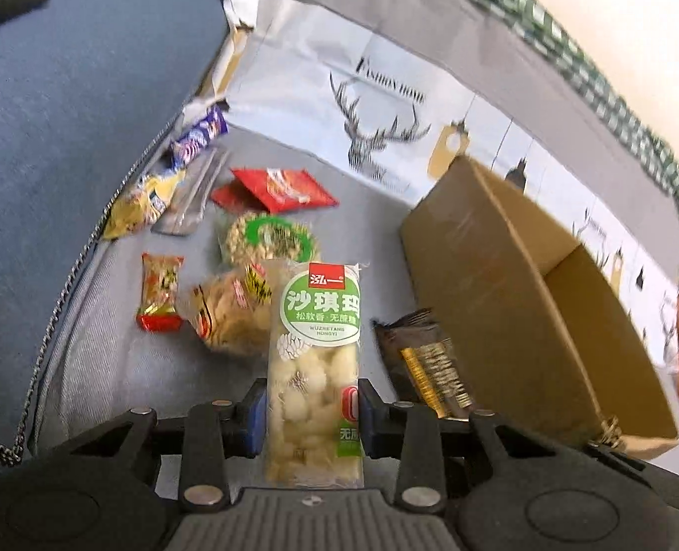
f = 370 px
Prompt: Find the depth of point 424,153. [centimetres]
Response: 61.9 centimetres

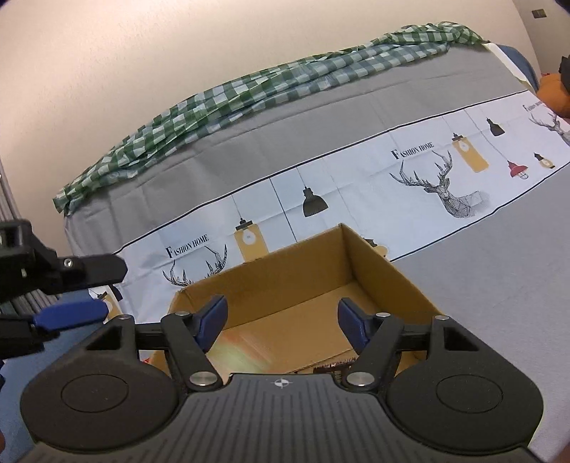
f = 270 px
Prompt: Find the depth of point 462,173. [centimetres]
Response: 53.4 centimetres

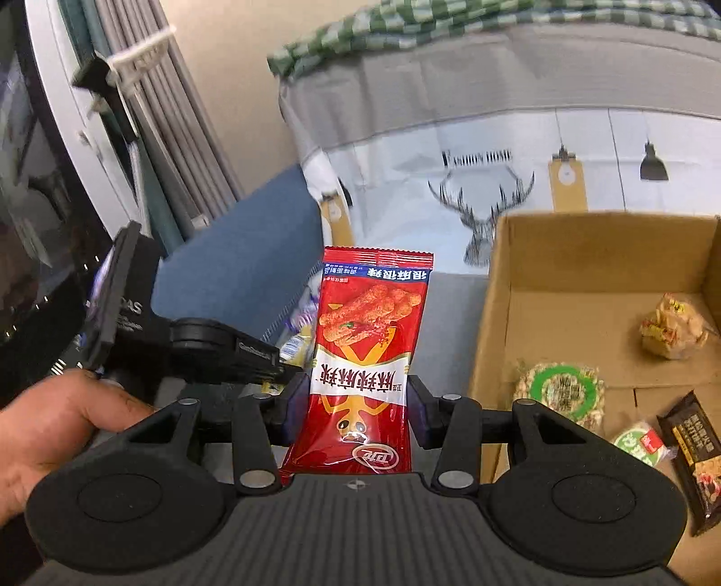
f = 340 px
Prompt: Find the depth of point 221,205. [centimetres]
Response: 94.3 centimetres

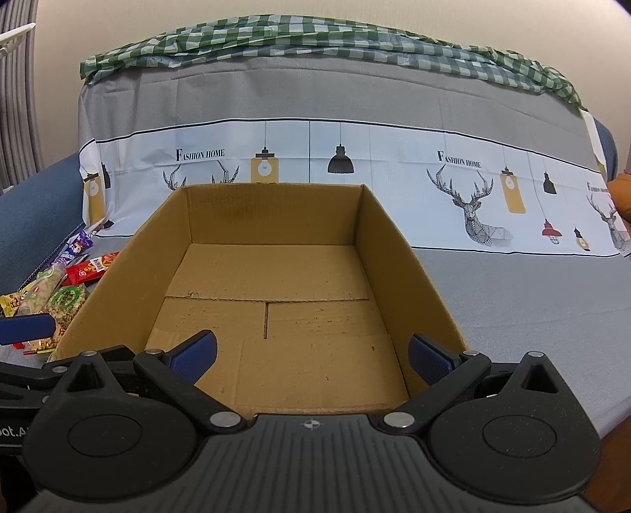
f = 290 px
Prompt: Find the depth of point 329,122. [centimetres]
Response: 60.5 centimetres

